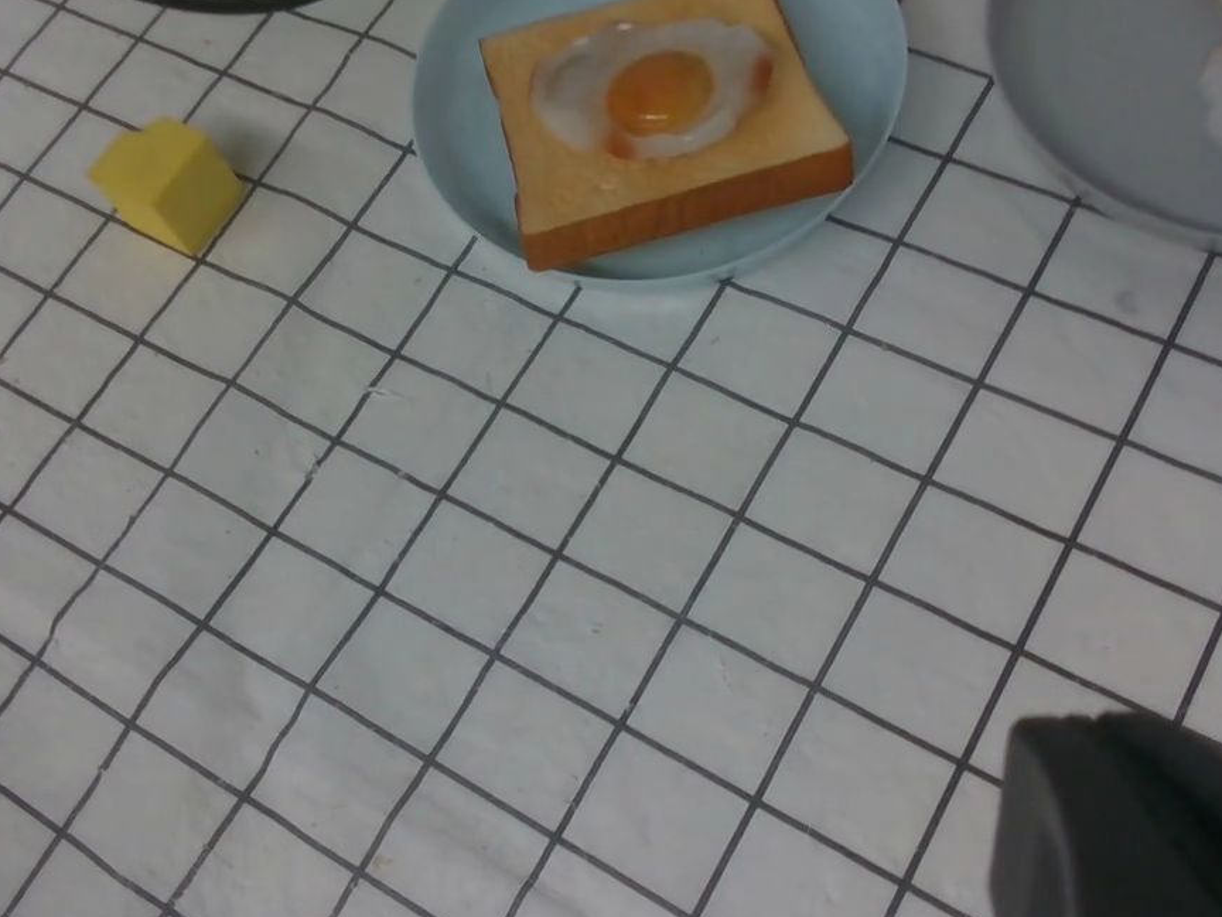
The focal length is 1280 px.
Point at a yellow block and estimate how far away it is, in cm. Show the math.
Location: (171, 186)
Opposite edges: (128, 225), (210, 142)
Size in pixels = sqrt((210 - 128)**2 + (225 - 142)**2) = 117 px
Actual size ~ 4.7 cm
Depth = focal length * actual size / size in pixels = 1280 * 4.7 / 117 = 51.4 cm
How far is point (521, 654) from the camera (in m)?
0.42
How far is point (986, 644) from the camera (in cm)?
40.1
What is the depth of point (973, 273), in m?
0.46
